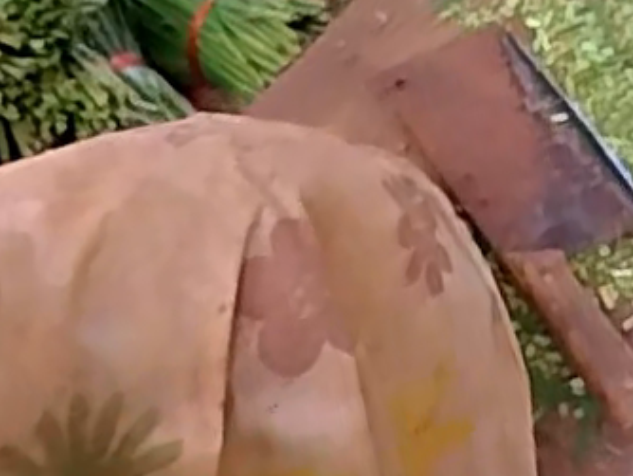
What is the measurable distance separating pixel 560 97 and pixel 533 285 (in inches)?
6.06

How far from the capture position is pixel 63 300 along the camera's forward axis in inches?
14.90

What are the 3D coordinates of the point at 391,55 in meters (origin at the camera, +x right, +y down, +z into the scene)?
(0.050, -0.121, 0.790)

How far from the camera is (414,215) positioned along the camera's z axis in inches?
20.50

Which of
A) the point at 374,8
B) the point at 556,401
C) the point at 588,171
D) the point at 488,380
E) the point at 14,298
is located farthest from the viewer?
the point at 374,8

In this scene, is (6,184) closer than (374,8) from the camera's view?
Yes

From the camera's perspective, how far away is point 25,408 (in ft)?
1.212

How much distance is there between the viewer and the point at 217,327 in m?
0.378

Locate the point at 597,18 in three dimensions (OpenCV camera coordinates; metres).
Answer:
(0.190, -0.148, 0.793)

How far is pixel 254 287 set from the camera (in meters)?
0.397

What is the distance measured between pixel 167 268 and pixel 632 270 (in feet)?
1.254

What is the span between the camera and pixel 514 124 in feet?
2.423

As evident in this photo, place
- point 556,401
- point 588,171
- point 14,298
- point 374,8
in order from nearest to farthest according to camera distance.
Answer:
point 14,298, point 556,401, point 588,171, point 374,8

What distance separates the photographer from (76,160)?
397mm

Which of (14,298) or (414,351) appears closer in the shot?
(14,298)

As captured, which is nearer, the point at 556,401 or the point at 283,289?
the point at 283,289

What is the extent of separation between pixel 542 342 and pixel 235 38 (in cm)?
37.4

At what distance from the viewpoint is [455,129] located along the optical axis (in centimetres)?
73.6

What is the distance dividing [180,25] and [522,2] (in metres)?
0.283

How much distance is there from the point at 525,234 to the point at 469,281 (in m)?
0.142

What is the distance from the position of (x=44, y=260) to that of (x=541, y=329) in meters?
0.361

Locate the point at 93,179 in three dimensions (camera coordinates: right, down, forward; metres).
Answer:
(-0.072, -0.019, 0.390)

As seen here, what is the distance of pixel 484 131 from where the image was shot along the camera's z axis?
73.4 cm
